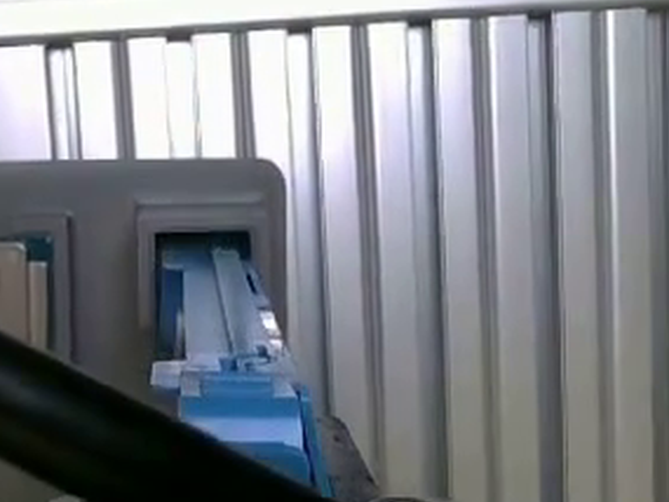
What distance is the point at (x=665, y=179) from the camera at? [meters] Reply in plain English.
The range from the camera to the point at (x=665, y=179) is 0.335 m.
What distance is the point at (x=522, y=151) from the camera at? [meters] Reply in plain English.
The range from the camera to the point at (x=522, y=151) is 0.325 m.
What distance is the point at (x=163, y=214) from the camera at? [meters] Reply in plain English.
The range from the camera to the point at (x=163, y=214) is 0.288 m.
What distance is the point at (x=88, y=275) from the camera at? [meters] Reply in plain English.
The range from the camera to the point at (x=88, y=275) is 0.294 m.
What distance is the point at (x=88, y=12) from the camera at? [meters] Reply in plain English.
The range from the camera to the point at (x=88, y=12) is 0.294 m.
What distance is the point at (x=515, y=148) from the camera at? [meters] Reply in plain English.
The range from the camera to the point at (x=515, y=148) is 0.324 m.
